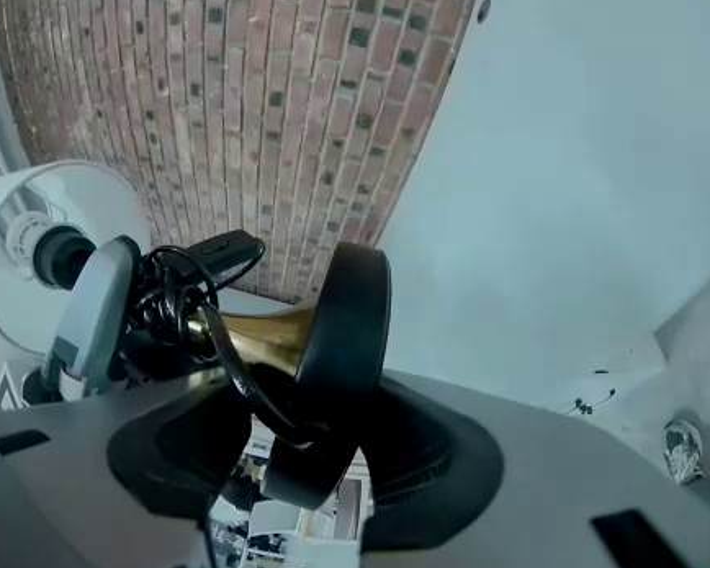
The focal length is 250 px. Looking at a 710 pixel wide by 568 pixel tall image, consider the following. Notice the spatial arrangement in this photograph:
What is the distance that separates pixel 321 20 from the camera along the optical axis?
14.39 inches

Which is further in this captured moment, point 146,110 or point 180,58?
point 146,110

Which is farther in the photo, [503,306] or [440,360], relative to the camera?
[440,360]

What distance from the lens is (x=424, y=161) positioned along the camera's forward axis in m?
0.585

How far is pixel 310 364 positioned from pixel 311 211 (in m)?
0.745

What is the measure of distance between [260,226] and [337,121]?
454 millimetres

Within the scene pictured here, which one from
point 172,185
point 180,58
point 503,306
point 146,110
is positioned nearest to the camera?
point 503,306

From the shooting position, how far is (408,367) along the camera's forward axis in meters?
0.483

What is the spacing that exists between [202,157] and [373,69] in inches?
22.12

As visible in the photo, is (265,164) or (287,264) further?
(287,264)

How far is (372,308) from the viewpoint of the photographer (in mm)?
95

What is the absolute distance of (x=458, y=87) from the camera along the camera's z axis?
17.10 inches

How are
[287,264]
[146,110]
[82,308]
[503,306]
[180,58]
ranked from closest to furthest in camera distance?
[82,308] < [503,306] < [180,58] < [146,110] < [287,264]

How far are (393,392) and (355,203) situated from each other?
28.31 inches

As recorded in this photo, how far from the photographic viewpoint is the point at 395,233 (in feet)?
2.363

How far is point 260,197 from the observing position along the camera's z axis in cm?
72.8

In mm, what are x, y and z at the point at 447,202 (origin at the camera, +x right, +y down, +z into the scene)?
(182, -151, 463)

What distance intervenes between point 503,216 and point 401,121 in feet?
1.350

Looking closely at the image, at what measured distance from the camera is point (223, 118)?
0.522 meters

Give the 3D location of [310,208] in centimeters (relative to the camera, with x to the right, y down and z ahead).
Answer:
(-14.0, -24.1, 76.4)

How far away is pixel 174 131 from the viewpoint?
529 millimetres

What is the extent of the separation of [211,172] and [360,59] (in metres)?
0.552

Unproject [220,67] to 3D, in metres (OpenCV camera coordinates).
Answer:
(-0.316, -0.539, 0.417)
